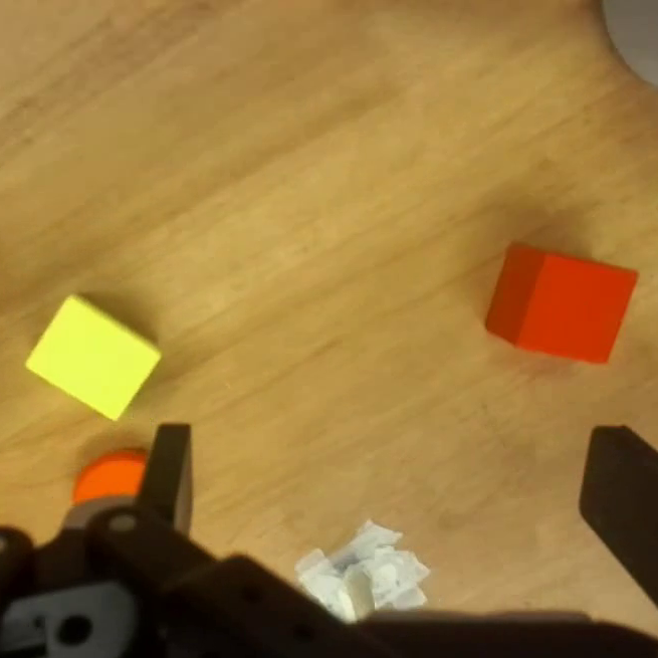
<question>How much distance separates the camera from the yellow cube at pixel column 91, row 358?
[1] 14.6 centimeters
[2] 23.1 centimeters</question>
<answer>2</answer>
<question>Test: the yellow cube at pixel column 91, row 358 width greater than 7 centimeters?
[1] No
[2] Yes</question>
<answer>1</answer>
